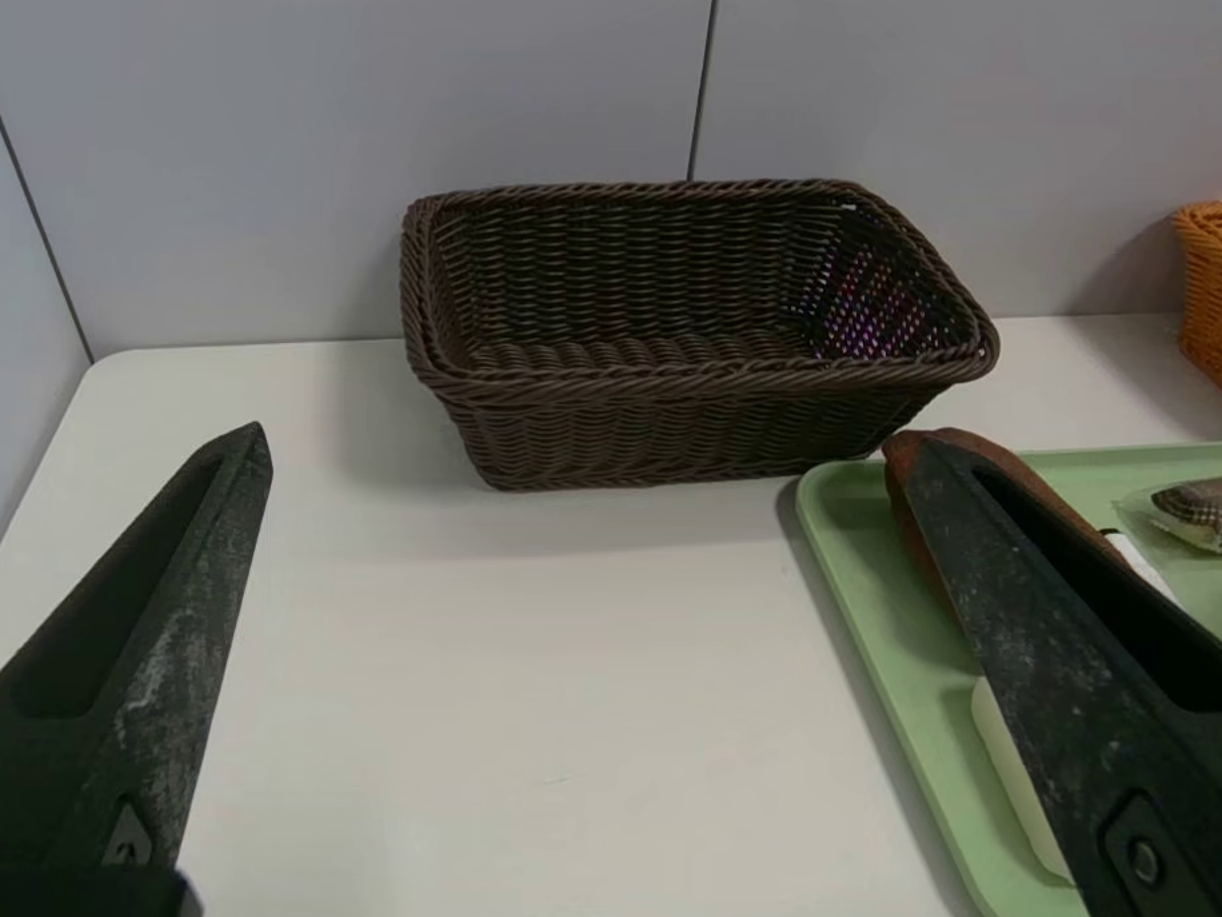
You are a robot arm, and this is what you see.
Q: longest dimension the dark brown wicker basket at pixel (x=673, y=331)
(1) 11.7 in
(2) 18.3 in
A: (1) 11.7 in
